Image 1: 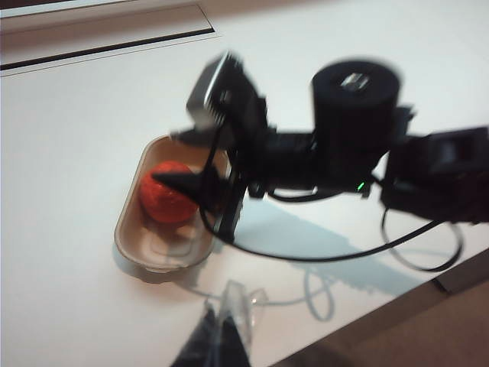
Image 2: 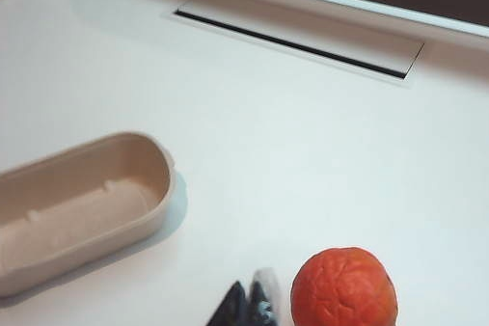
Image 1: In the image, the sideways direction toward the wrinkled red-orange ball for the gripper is left.
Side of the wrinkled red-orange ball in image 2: right.
